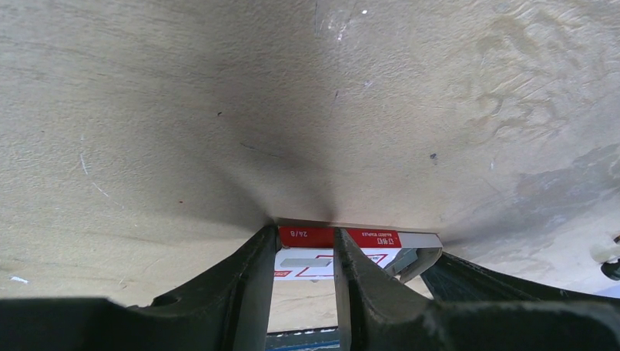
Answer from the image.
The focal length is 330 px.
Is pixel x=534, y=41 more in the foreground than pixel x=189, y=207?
yes
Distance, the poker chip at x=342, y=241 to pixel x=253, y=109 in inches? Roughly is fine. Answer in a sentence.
I don't see any poker chip in this image.
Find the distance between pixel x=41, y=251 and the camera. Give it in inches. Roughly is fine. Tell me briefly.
5 in.
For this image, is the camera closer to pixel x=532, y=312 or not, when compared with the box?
yes
